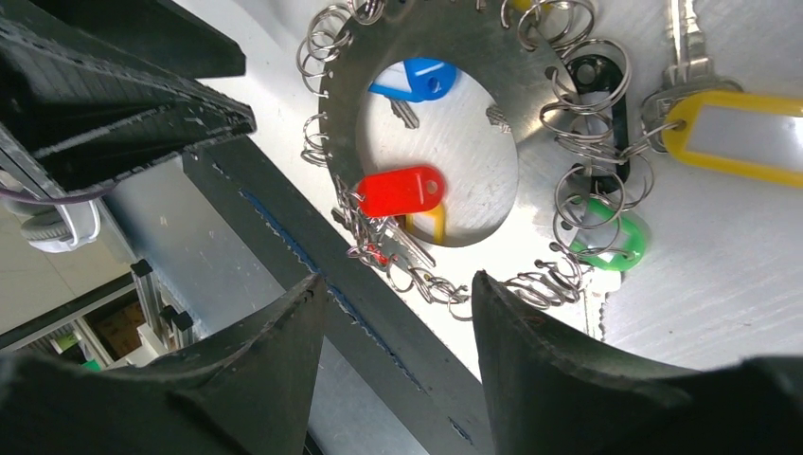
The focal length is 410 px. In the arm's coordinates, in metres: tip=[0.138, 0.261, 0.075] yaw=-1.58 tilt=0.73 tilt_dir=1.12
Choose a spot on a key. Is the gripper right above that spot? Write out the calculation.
Key: pixel (689, 78)
Going straight down, the gripper lands at: (481, 213)
Error right in the picture ≈ 0.061 m
Error up in the picture ≈ 0.069 m
Picture right, in the arm's axes = (cos(yaw), sin(yaw)) = (cos(-1.58), sin(-1.58)) = (-0.009, -1.000)
Picture up, in the arm's axes = (-sin(yaw), cos(yaw)) = (1.000, -0.009)
Move = error right * picture right + error up * picture up = 0.061 * (-0.009, -1.000) + 0.069 * (1.000, -0.009) = (0.068, -0.062) m
Target = tip + move = (0.138, 0.261) + (0.068, -0.062) = (0.206, 0.199) m
Length of the move = sqrt(0.068^2 + (-0.062)^2) = 0.092 m
Lined up (within 0.02 m)? 0.092 >= 0.02, so no
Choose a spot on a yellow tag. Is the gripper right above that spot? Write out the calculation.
Yellow tag: pixel (737, 137)
Going straight down, the gripper lands at: (481, 213)
Error right in the picture ≈ 0.077 m
Error up in the picture ≈ 0.055 m
Picture right, in the arm's axes = (cos(yaw), sin(yaw)) = (cos(-1.58), sin(-1.58)) = (-0.009, -1.000)
Picture up, in the arm's axes = (-sin(yaw), cos(yaw)) = (1.000, -0.009)
Move = error right * picture right + error up * picture up = 0.077 * (-0.009, -1.000) + 0.055 * (1.000, -0.009) = (0.054, -0.077) m
Target = tip + move = (0.138, 0.261) + (0.054, -0.077) = (0.192, 0.184) m
Length of the move = sqrt(0.054^2 + (-0.077)^2) = 0.094 m
Lined up (within 0.02 m)? 0.094 >= 0.02, so no
